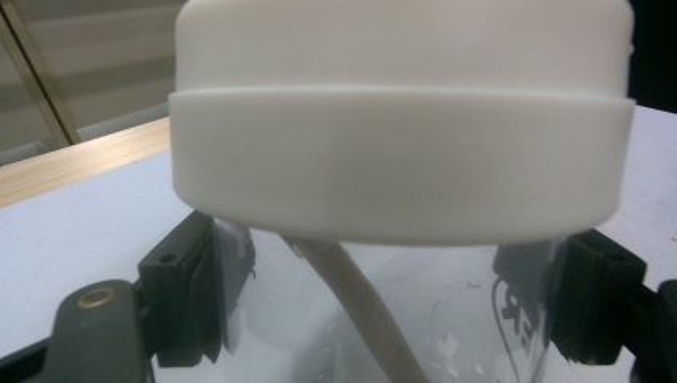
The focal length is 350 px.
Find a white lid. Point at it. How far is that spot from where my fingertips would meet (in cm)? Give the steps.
Where the fingertips would meet: pixel (368, 214), depth ≈ 11.4 cm
White lid: pixel (409, 123), depth ≈ 4.3 cm
Forward = object depth − fingertip depth = 4.3 − 11.4 = -7.1 cm
Right of the fingertips ≈ -0.1 cm
Down from the fingertips ≈ -1.6 cm
Total distance = √(forward² + right² + down²) = √((-7.1)² + (-0.1)² + (-1.6)²) = 7.3 cm
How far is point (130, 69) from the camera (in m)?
1.21
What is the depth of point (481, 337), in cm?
6.1
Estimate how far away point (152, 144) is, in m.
0.31
